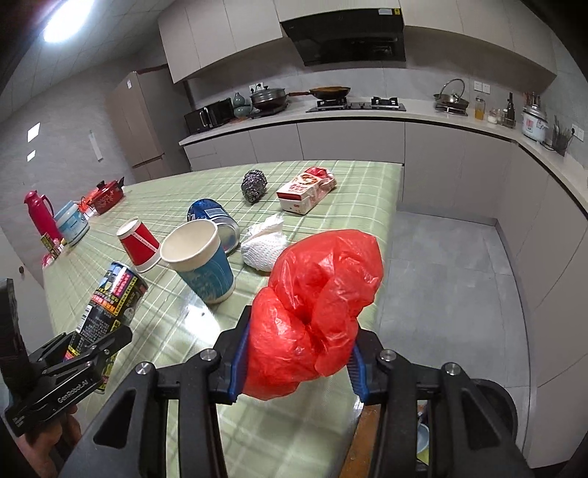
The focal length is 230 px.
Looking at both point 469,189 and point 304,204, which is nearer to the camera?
point 304,204

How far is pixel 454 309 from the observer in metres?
1.004

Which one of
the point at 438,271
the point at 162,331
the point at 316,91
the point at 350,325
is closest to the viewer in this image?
the point at 350,325

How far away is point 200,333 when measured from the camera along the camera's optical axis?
0.753 ft

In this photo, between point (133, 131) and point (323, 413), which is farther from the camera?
point (133, 131)

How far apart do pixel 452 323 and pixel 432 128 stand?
3.901ft

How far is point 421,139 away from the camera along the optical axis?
119.1cm

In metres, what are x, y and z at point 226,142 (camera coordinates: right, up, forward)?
(-0.622, 0.997, 1.776)

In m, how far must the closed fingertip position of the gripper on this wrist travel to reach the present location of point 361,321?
0.107

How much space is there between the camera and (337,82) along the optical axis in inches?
60.61

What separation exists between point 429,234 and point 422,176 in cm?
42.3

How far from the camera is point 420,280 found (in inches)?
47.22

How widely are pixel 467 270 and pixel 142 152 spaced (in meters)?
3.172

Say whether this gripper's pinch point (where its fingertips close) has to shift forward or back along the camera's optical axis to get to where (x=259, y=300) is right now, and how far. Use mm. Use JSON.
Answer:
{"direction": "back", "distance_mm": 19}

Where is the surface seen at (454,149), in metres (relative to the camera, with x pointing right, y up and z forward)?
(1.066, 0.701, 1.123)

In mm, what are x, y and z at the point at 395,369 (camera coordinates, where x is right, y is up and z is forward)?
(35, -41, 66)

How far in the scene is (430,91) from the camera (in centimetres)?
126.5

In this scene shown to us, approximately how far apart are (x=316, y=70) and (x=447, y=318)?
2.132 meters

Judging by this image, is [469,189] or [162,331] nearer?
[162,331]

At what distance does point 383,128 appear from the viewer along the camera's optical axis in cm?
125.3

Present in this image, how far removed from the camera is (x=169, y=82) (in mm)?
1643

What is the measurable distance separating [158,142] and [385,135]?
6.867 ft

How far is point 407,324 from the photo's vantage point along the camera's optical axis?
102.9cm

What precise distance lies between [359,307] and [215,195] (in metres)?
0.477

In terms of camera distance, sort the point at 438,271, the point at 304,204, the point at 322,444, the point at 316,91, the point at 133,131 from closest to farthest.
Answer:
1. the point at 322,444
2. the point at 304,204
3. the point at 438,271
4. the point at 316,91
5. the point at 133,131

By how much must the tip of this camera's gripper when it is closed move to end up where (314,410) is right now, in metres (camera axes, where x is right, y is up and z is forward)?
(0.014, -0.093, 0.025)

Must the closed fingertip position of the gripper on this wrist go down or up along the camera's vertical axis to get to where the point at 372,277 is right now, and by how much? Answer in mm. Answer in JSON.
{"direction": "up", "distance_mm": 25}
